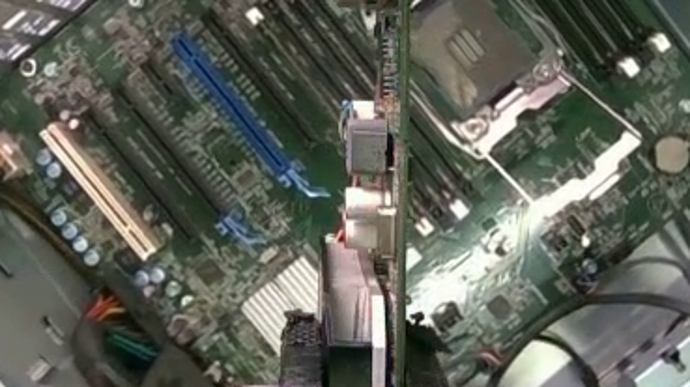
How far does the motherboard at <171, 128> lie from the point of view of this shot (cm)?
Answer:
39.3 centimetres
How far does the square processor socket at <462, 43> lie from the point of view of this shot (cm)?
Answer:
39.1 centimetres
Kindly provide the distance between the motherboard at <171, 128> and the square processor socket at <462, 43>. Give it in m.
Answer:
0.161 metres
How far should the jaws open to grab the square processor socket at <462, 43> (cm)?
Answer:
5.9 centimetres
